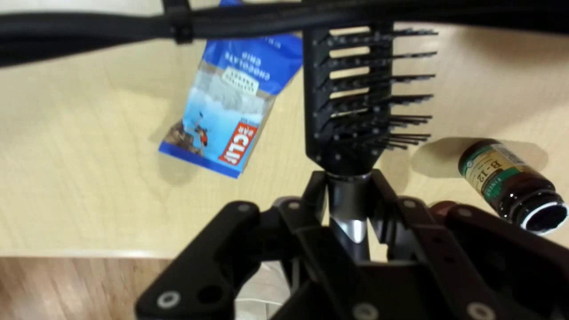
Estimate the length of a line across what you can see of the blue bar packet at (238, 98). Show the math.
Actual size ≈ 6.6 cm
Edges: (194, 78), (270, 112)
Apparent size = √((270 − 194)² + (112 − 78)²) = 83 px
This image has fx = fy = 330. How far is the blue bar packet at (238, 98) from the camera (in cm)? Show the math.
Depth = focal length × actual size ÷ apparent size = 330 × 6.6 ÷ 83 = 26.2 cm
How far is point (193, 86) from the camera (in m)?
0.261
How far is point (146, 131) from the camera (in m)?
0.291
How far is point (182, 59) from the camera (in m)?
0.256
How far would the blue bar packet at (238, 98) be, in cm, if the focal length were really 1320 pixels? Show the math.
Depth = focal length × actual size ÷ apparent size = 1320 × 6.6 ÷ 83 = 105.0 cm
